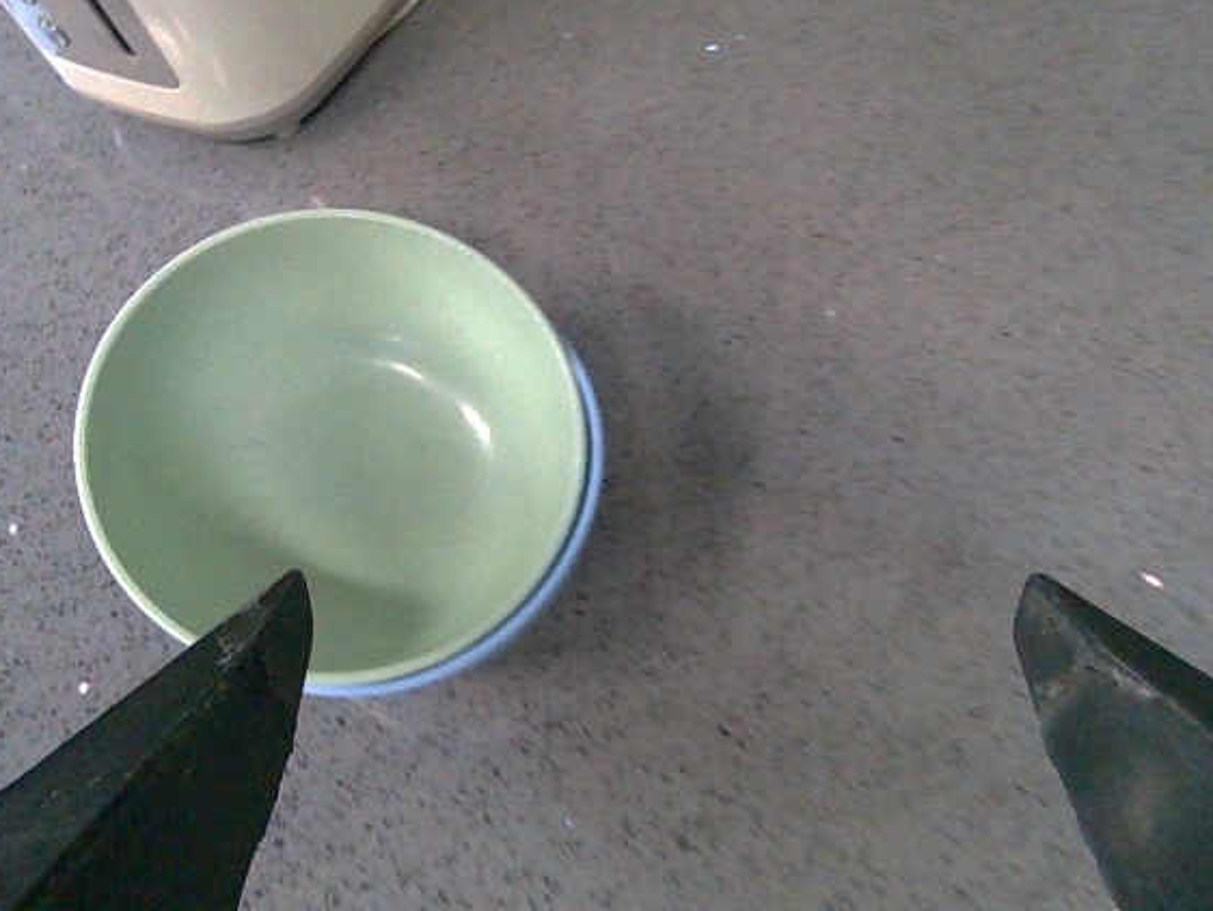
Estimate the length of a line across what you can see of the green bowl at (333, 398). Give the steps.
Actual span ≈ 14.1 cm
Edges: (94, 358), (570, 528)
Span in the image = √((570 - 94)² + (528 - 358)²) = 505 px
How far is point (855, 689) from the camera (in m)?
0.260
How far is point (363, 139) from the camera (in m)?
0.397
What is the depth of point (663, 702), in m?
0.265
